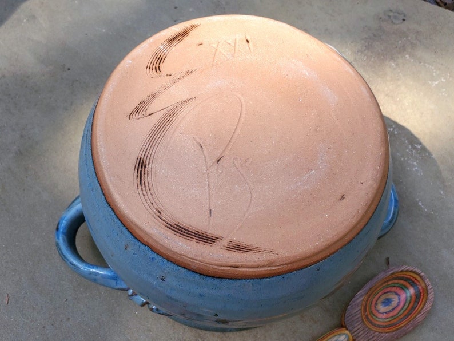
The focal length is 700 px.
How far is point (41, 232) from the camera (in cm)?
71.7
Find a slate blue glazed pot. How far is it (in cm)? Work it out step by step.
Pixel: (195, 286)
Edges: (58, 246), (338, 283)
Size in the image = √((338 - 58)² + (283 - 246)²) = 282 px
Physical size ≈ 20.4 cm
Depth = focal length × physical size / size in the image = 700 × 20.4 / 282 = 50.6 cm
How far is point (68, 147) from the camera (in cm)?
77.0
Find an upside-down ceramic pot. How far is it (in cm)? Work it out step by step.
Pixel: (230, 173)
Edges: (65, 260), (374, 98)
Size in the image = √((374 - 65)² + (260 - 98)²) = 349 px
Physical size ≈ 25.1 cm
Depth = focal length × physical size / size in the image = 700 × 25.1 / 349 = 50.3 cm
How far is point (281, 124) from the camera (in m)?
0.510
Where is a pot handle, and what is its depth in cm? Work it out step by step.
Pixel: (74, 255)
Edges: (61, 216), (112, 288)
Size in the image = √((112 - 61)² + (288 - 216)²) = 88 px
Physical size ≈ 7.6 cm
Depth = focal length × physical size / size in the image = 700 × 7.6 / 88 = 60.5 cm
